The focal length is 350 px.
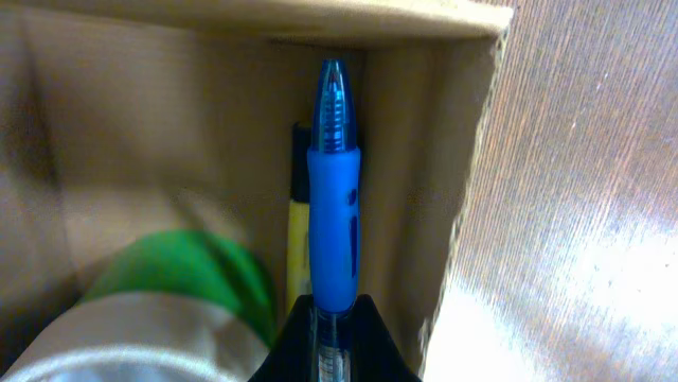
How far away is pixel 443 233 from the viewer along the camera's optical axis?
0.073m

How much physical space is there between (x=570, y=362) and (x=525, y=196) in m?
0.147

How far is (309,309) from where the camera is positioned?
8.4cm

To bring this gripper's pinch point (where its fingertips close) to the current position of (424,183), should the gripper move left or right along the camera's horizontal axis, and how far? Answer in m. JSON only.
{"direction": "right", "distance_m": 0.022}

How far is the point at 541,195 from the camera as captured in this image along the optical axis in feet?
0.623

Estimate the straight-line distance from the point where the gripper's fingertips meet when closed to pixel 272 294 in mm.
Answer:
90

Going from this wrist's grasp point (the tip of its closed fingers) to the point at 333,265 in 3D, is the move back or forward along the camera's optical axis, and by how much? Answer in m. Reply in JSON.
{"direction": "back", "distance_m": 0.017}

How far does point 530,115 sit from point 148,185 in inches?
7.35

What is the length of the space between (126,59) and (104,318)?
98mm

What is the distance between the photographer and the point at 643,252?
216 mm

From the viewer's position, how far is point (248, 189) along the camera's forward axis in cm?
16.3

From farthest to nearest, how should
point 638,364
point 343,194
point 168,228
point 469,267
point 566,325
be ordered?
1. point 638,364
2. point 566,325
3. point 469,267
4. point 168,228
5. point 343,194

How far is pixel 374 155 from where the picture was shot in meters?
0.141

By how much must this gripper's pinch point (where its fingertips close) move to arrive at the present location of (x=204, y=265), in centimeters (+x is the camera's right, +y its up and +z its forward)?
(-5.7, 0.2, 5.1)

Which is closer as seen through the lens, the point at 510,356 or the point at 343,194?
the point at 343,194

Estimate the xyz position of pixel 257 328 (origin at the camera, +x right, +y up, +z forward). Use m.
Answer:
(-0.032, -0.053, 0.133)

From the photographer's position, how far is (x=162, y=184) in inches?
6.19

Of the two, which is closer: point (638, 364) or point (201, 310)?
point (201, 310)

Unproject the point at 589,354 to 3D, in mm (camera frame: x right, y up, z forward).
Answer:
(180, -117, 245)

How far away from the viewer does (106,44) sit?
134mm

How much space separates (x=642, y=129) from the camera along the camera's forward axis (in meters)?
0.184

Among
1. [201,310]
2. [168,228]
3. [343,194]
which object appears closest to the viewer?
[343,194]

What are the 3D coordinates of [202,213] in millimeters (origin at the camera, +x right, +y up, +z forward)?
(-66, -11, 165)

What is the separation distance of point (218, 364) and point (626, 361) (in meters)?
0.301

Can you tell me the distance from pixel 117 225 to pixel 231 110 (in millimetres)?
78

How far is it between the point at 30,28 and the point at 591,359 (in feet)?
1.217

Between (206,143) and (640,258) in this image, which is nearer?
(206,143)
